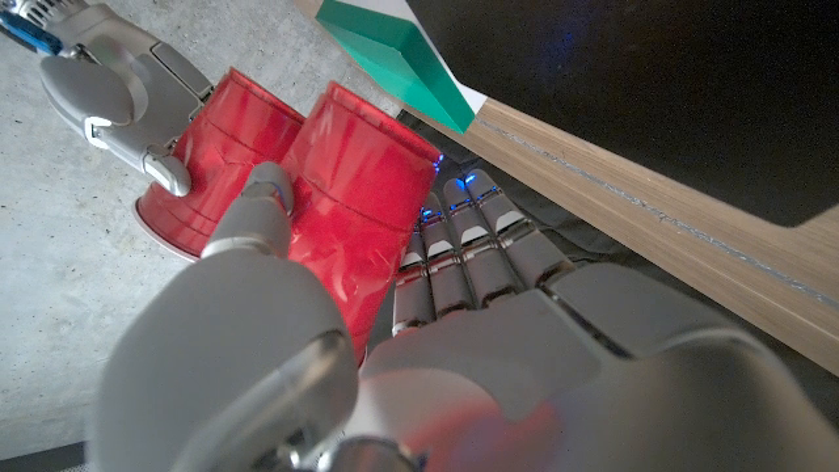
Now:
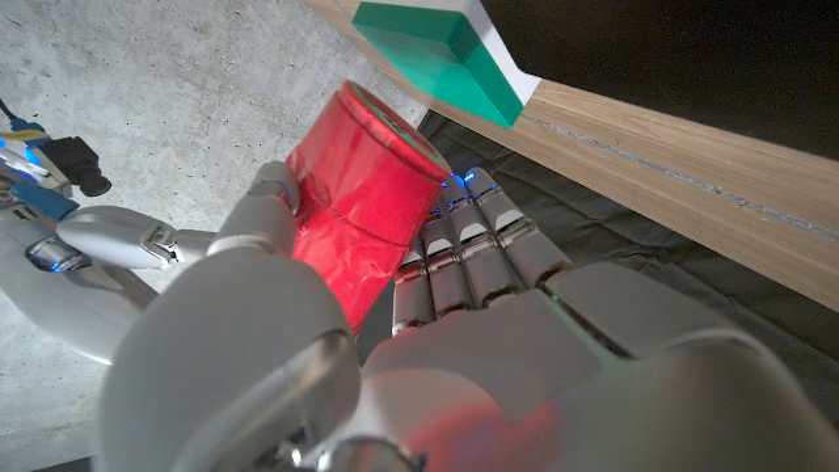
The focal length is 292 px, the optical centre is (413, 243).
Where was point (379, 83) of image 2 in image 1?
[353, 78]
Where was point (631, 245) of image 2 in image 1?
[579, 251]
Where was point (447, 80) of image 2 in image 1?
[405, 83]
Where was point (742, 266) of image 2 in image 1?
[669, 274]
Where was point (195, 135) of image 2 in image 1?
hidden
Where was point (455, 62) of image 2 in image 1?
[408, 68]
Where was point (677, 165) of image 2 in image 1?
[611, 180]
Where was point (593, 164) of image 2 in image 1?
[546, 174]
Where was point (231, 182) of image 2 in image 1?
hidden
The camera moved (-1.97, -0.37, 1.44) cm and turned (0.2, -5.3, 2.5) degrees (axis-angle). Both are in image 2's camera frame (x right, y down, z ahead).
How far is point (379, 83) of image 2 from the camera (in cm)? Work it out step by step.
Same point in image 1: (353, 78)
Lens distortion: small, but non-square pixels can throw off triangulation
Depth ≈ 96.8 cm
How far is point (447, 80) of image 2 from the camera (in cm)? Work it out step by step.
Same point in image 1: (405, 83)
Lens distortion: small, but non-square pixels can throw off triangulation
Depth ≈ 27.1 cm
